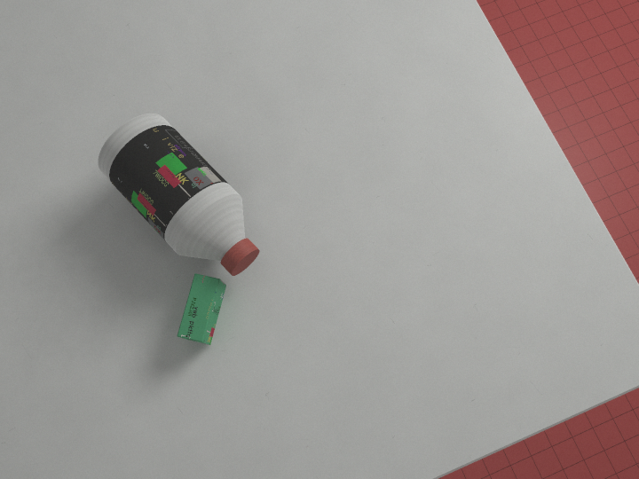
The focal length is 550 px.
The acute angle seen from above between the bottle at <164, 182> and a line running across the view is 46 degrees.
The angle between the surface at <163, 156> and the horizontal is 16 degrees.
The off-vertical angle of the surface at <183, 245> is 25 degrees.
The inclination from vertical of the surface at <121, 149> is 72 degrees.
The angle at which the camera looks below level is 75 degrees.
